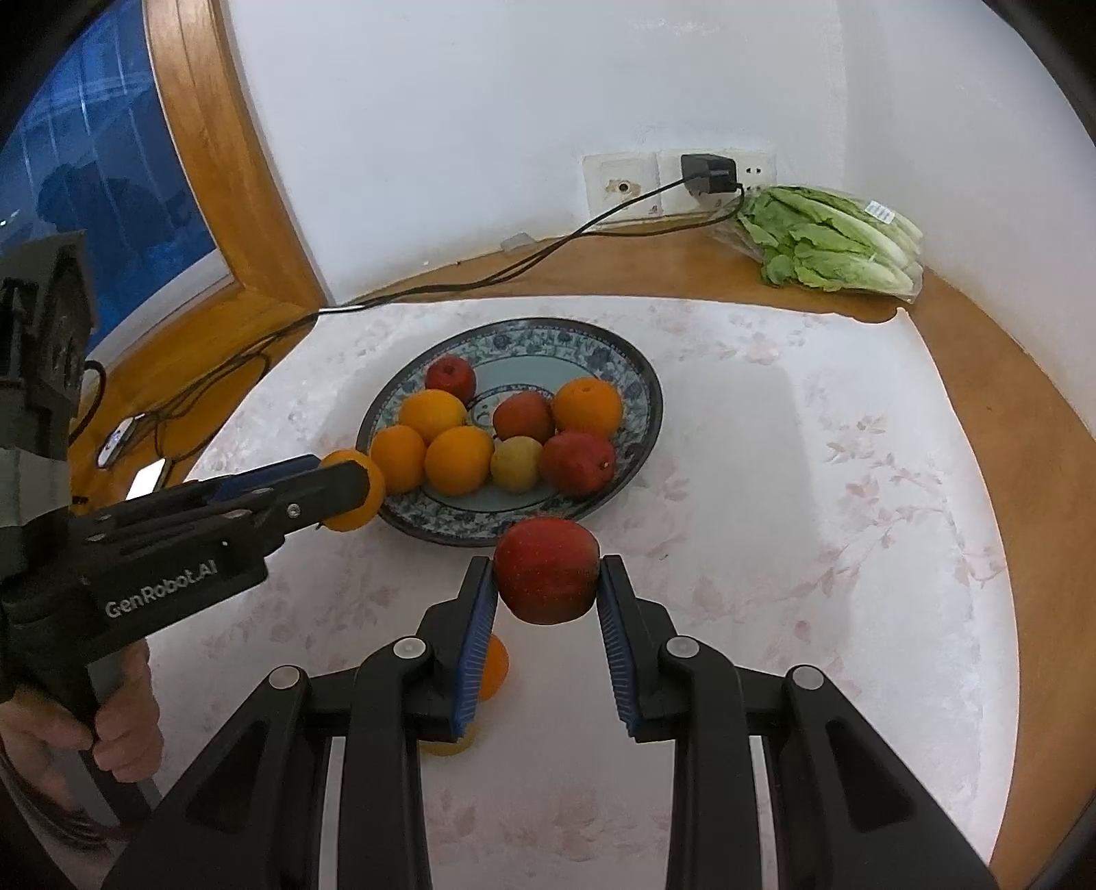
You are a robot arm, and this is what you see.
**Question:** If a banner gradually covered the image from the top down, which of the apple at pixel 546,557 or the orange at pixel 588,403 would be hidden first?
**Answer:** the orange

**Question:** For a loop over y counting up from 0 in top-left-origin pixel coordinates, which is reached first, the apple or the orange at pixel 588,403?
**Answer:** the orange

